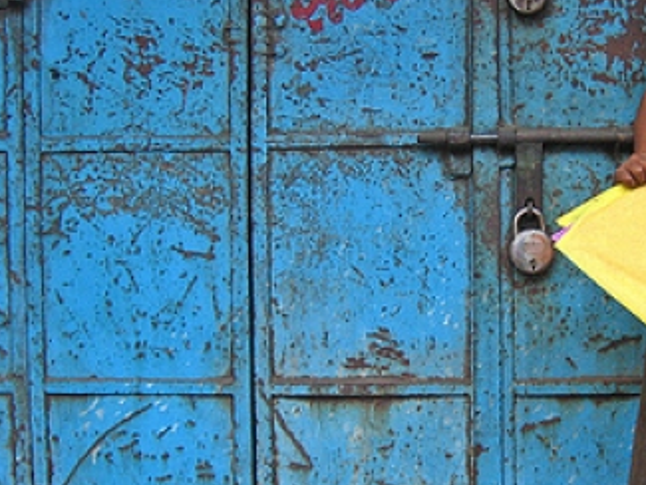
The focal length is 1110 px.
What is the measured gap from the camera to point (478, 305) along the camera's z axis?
2754 mm

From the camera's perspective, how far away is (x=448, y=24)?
278cm

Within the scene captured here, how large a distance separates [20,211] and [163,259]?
1.25 ft

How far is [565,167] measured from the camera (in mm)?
2716

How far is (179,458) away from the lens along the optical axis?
2.90 m

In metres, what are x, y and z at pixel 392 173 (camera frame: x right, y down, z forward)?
(0.17, -0.17, 2.80)

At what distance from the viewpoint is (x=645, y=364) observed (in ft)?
8.25

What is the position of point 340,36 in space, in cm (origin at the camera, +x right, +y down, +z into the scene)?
(5, -51, 283)

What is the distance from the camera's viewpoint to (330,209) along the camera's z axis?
283 cm

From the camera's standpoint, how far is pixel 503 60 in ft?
8.97

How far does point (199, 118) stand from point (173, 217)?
0.26 m

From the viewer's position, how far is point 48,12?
2.96 meters

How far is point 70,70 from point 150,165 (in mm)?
313

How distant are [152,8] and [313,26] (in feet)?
1.34

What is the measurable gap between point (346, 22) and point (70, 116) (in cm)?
74

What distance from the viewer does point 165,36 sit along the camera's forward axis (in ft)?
9.52

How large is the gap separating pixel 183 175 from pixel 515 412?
3.37 ft

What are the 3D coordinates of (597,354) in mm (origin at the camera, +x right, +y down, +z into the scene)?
(680, 280, 2714)
